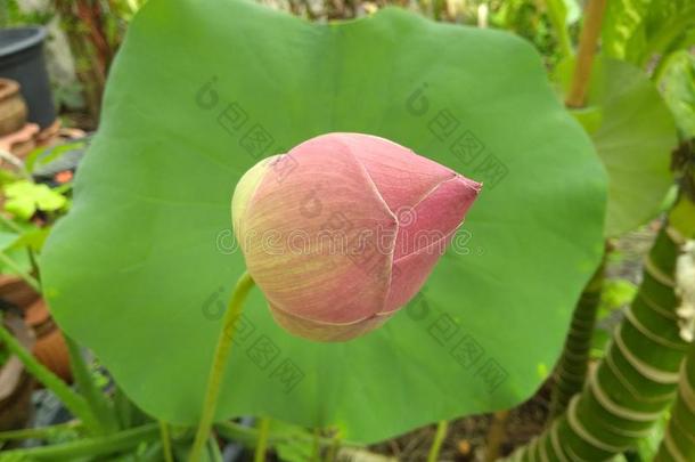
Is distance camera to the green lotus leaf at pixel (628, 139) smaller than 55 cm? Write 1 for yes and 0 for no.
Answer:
0
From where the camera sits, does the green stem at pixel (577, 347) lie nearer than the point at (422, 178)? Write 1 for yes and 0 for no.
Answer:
0
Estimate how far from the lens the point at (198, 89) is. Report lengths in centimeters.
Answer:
62.7
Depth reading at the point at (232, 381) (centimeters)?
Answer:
59.8
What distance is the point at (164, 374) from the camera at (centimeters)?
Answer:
58.7
